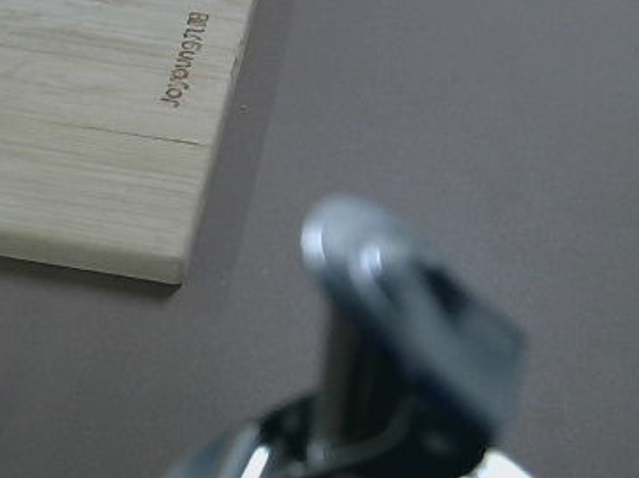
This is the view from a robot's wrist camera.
Looking at this photo, what's the depth of the metal cap at [378, 381]?
That's 6 inches.
Please tell me the depth of point [99, 367] as seen from the camera.
About 12 inches.
What's the distance to point [595, 357] from the camera position?
I'd estimate 13 inches.
Can you see whether point [274, 300] or point [578, 52] is farther from the camera?
Point [578, 52] is further.
